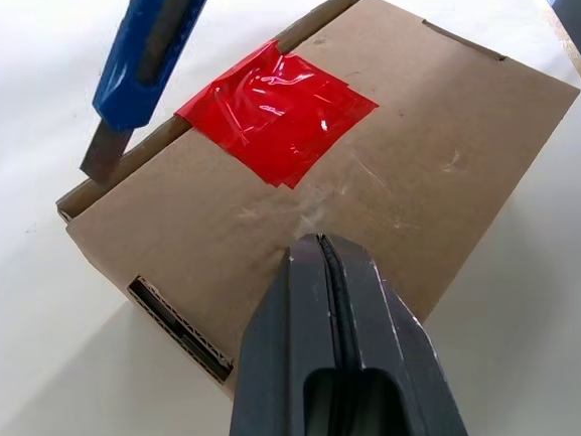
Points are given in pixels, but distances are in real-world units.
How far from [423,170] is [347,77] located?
0.047m

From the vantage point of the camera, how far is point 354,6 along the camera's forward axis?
164 mm

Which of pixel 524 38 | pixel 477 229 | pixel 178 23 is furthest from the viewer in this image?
pixel 524 38

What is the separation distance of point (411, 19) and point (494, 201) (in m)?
0.090

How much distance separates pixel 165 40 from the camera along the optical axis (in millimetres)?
84

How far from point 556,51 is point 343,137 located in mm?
187

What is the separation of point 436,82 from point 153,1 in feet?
0.330

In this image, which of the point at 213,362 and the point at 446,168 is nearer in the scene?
the point at 213,362

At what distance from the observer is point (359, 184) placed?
11.6cm

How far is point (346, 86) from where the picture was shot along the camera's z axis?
139 millimetres

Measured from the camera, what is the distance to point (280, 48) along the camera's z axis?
0.493 feet

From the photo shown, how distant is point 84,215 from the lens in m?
0.110

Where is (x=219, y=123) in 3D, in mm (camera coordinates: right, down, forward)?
(-23, -30, 127)

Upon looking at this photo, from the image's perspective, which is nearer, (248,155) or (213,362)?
(213,362)

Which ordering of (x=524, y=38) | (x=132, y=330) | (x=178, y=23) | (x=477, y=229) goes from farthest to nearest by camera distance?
(x=524, y=38) → (x=132, y=330) → (x=477, y=229) → (x=178, y=23)

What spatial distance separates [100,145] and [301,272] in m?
0.060

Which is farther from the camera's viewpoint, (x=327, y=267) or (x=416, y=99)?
(x=416, y=99)

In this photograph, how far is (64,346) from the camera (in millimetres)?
142

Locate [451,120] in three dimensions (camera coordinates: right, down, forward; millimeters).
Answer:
(52, -32, 130)

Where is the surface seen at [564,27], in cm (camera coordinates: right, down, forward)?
(17.2, -12.0, 24.7)

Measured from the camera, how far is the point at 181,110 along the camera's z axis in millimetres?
129

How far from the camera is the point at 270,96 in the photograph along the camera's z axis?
0.135 metres

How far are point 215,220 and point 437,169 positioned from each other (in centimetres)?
6.6
